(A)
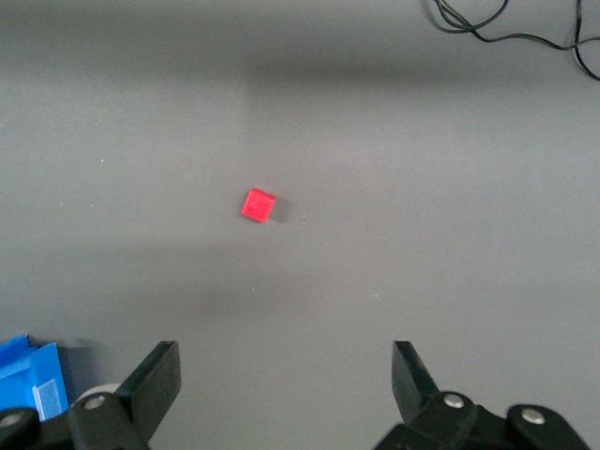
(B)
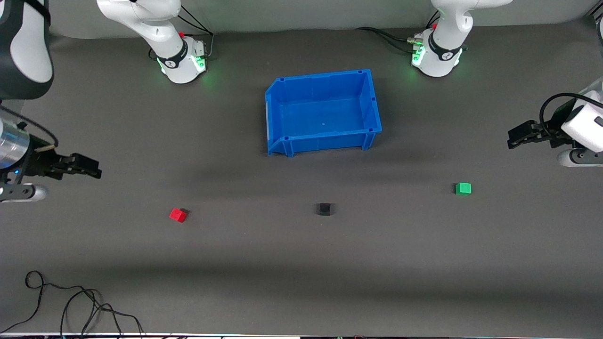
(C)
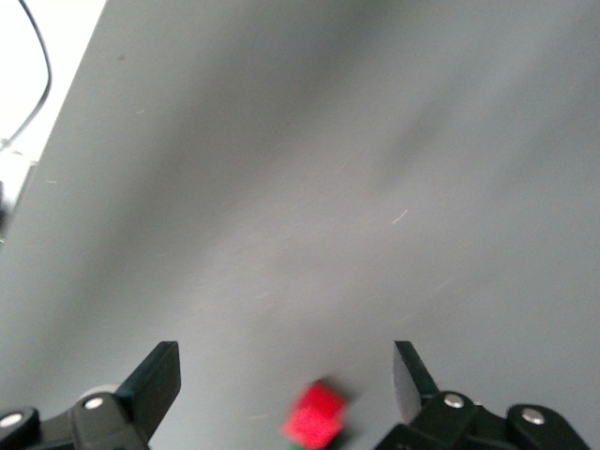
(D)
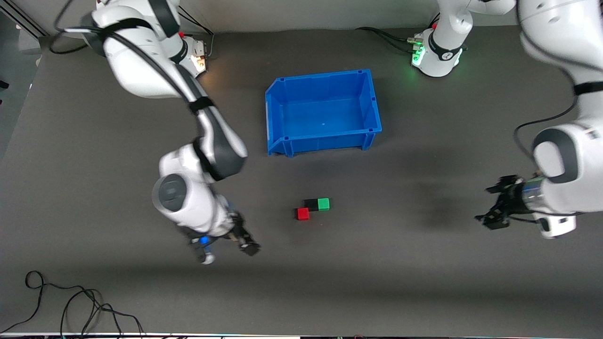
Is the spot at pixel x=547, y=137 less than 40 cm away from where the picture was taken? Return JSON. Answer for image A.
{"answer": false}
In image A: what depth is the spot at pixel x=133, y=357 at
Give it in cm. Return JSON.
{"answer_cm": 57.4}
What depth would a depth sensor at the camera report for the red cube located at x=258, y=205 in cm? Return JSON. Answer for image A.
{"answer_cm": 51.5}
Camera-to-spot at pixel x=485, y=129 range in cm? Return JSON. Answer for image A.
{"answer_cm": 51.8}
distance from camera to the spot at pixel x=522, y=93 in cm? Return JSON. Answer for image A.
{"answer_cm": 50.8}
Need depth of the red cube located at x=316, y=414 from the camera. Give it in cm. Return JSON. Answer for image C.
{"answer_cm": 32.7}
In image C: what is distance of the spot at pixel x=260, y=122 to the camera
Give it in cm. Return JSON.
{"answer_cm": 30.1}
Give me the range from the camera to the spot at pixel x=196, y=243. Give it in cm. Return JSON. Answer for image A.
{"answer_cm": 54.6}
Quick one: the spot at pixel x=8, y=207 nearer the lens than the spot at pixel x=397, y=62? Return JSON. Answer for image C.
{"answer": false}
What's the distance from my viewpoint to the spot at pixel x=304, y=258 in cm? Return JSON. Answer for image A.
{"answer_cm": 55.2}
